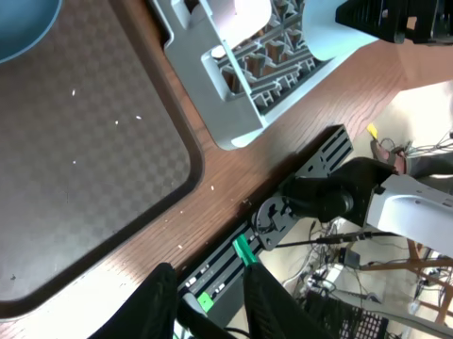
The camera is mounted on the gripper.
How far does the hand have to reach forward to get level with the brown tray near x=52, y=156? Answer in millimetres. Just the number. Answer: 227
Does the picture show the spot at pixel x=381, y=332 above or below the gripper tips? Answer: below
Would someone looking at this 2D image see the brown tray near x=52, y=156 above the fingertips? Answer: yes
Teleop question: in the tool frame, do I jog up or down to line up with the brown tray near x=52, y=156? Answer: down
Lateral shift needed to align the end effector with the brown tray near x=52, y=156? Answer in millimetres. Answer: 165 left
